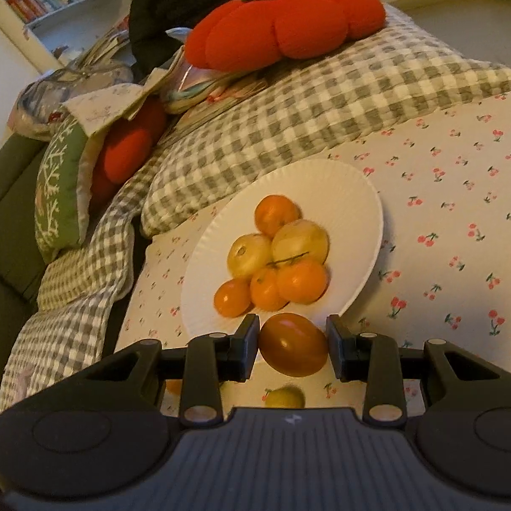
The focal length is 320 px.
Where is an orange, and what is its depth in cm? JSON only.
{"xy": [294, 345], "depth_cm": 12.8}
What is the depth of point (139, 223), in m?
0.511
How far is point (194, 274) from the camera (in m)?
0.321
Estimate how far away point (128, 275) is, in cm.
46.0
